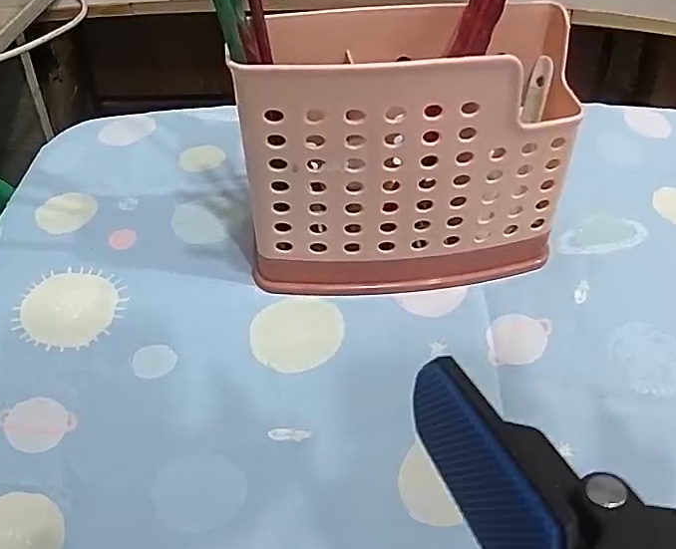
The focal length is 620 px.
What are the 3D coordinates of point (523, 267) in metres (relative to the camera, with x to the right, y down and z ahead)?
(0.116, -0.001, 0.368)

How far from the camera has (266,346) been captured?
332mm

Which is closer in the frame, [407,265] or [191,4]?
[407,265]

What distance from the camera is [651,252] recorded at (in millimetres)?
379

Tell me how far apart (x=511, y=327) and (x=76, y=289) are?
0.855 feet

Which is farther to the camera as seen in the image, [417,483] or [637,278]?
[637,278]

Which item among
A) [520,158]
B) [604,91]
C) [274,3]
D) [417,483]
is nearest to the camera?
[417,483]

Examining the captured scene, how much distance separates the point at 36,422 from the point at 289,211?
0.573ft

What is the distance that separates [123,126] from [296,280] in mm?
236

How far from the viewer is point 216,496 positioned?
27.1 cm

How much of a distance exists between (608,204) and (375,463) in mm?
254

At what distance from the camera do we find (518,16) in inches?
12.32

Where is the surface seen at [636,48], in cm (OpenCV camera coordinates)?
(42.8, -27.8, 73.0)

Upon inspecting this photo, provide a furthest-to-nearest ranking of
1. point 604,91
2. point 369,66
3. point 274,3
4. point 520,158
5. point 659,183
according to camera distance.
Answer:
point 604,91 > point 274,3 > point 659,183 > point 520,158 > point 369,66

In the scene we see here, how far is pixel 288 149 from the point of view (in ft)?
0.953

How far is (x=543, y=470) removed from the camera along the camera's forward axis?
83mm

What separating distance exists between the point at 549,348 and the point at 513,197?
0.084 metres

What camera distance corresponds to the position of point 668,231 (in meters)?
0.393

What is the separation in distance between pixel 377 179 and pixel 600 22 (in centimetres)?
44.3

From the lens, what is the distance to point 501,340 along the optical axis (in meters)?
0.332

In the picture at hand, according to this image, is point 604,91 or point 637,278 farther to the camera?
point 604,91

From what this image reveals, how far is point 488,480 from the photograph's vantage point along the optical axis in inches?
3.57

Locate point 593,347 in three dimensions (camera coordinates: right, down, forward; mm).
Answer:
(148, 44, 329)
